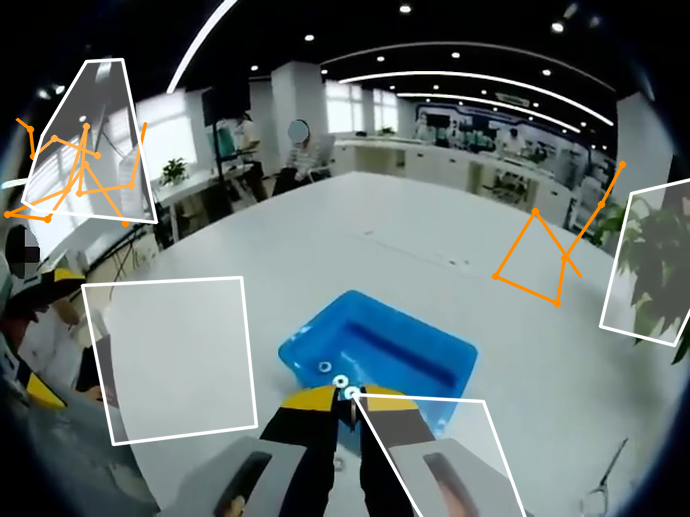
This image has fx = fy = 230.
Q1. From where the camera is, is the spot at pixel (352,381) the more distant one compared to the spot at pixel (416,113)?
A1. nope

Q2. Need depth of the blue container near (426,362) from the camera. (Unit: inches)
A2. 9.4

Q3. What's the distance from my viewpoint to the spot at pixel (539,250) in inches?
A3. 17.3

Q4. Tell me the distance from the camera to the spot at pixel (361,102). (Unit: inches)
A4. 182.3

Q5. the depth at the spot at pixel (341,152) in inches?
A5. 113.0

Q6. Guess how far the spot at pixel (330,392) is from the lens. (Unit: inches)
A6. 3.7

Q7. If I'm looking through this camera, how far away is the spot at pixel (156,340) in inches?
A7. 10.5

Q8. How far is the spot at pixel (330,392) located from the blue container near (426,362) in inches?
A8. 7.1

